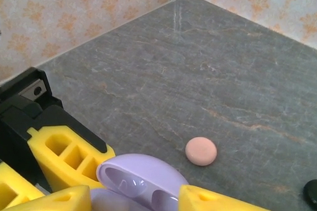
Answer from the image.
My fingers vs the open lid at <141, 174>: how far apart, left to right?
right by 0.1 inches

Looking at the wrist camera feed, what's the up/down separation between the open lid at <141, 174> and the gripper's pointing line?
up by 0.2 inches

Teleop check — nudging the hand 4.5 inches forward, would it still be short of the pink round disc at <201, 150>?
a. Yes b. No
a. Yes

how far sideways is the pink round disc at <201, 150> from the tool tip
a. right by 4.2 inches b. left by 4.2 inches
a. right by 4.2 inches

